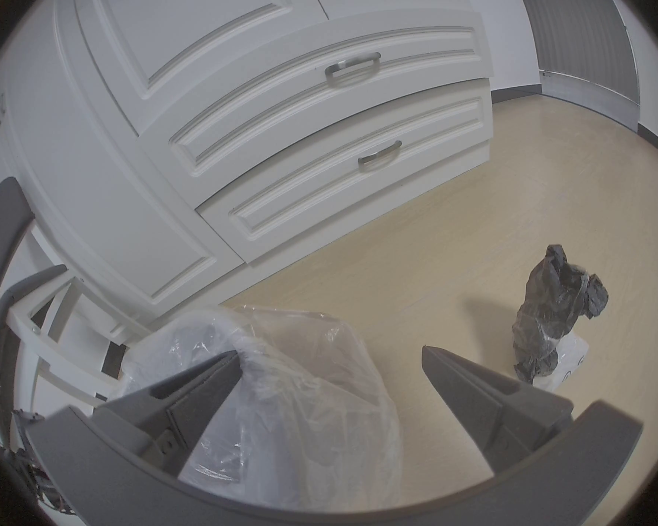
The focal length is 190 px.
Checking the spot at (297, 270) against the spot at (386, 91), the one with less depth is the spot at (386, 91).
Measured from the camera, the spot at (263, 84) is 23 cm away.
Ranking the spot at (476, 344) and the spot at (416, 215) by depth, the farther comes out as the spot at (416, 215).
